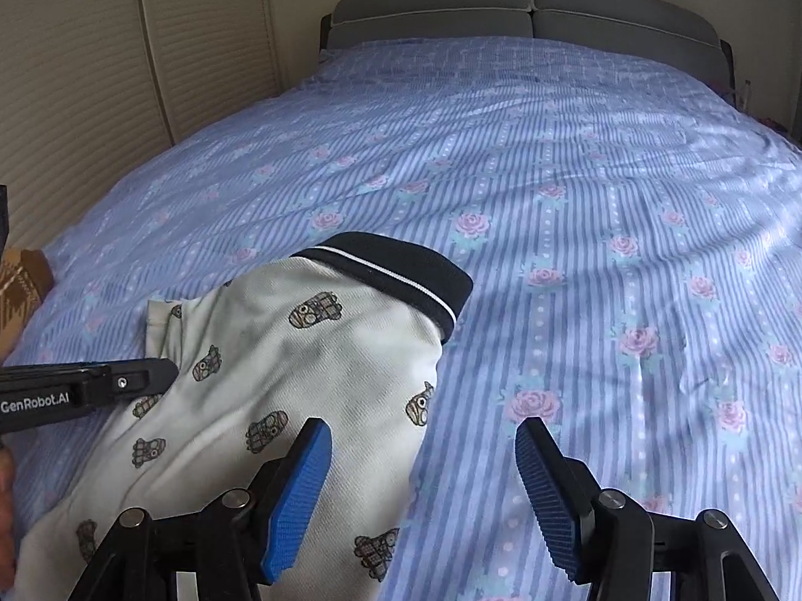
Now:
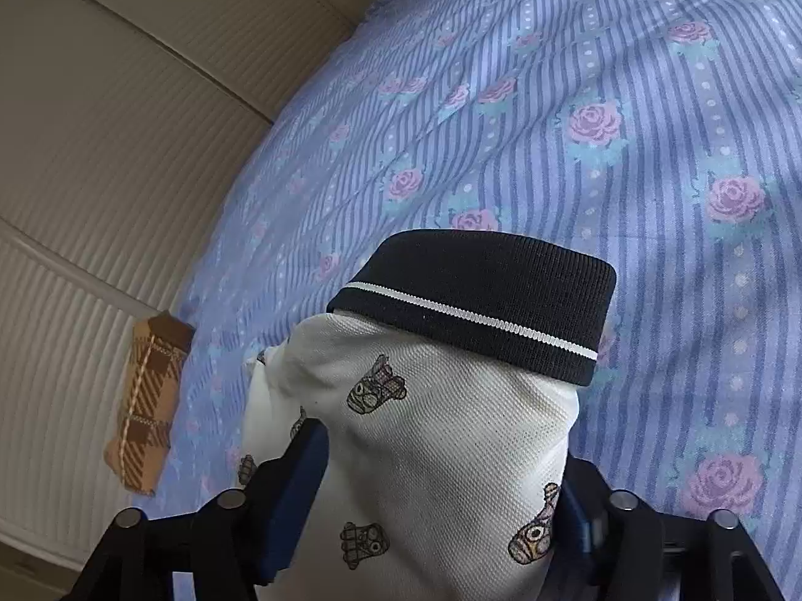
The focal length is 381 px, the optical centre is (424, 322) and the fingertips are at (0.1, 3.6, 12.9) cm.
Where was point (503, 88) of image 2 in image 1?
[419, 187]
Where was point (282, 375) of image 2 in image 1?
[214, 307]
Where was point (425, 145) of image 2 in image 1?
[350, 203]
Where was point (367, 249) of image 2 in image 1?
[287, 252]
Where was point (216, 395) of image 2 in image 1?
[89, 332]
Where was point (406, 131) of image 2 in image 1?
[329, 189]
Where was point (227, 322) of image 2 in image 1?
[111, 279]
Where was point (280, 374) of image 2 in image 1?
[212, 307]
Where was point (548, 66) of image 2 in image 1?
[452, 184]
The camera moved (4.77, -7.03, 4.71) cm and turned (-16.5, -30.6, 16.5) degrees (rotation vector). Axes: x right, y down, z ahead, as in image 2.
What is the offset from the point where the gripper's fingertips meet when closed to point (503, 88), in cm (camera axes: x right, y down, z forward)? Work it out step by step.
In image 1: (419, 187)
Lens distortion: too large to triangulate
Estimated depth ≈ 17.0 cm
Right of the camera ≈ 4.1 cm
Down from the camera ≈ -12.3 cm
From the fingertips = (right, down, depth) - fingertips = (4.1, -12.3, 17.0) - (0.1, 3.6, 12.9) = (4.0, -15.9, 4.1) cm
Between the fingers? no
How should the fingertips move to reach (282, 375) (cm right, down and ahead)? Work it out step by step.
In image 1: (214, 307)
Lens distortion: significant, but it mostly cancels in the depth
Without the rotation = (214, 307) rotated by (16.5, 30.6, -16.5) degrees = (420, 229)
Shift in y = 229 - 375 = -146 px
Pixels from centre = 229 - 322 = -93 px
Depth = (focal length · move down - pixels from centre · move ahead) / shift = (381 · (-7.03) - (-93) · 4.71) / (-146) = (-2678.43 - (-438.03)) / (-146) = -2240.4 / (-146) = 15.3 cm
Right of the camera ≈ -6.0 cm
Down from the camera ≈ 2.2 cm
From the fingertips = (right, down, depth) - fingertips = (-6.0, 2.2, 15.3) - (0.1, 3.6, 12.9) = (-6.1, -1.4, 2.4) cm
Between the fingers? no
